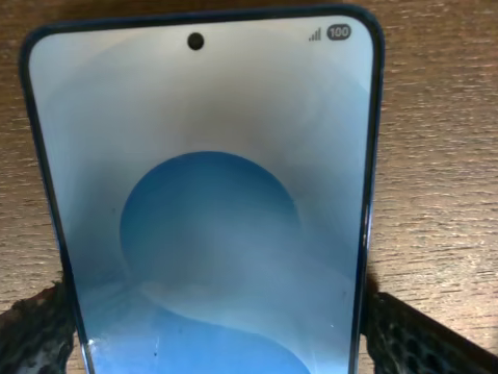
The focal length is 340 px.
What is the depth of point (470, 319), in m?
0.10
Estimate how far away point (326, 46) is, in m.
0.07
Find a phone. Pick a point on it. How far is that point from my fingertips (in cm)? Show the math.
Where the fingertips would meet: at (222, 308), depth ≈ 9.5 cm
Phone: at (203, 113), depth ≈ 7.3 cm
Forward = object depth - fingertip depth = 7.3 - 9.5 = -2.2 cm
Right of the fingertips ≈ -0.4 cm
Down from the fingertips ≈ -5.0 cm
Distance = sqrt(forward^2 + right^2 + down^2) = sqrt((-2.2)^2 + (-0.4)^2 + (-5.0)^2) = 5.5 cm
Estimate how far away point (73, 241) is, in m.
0.08
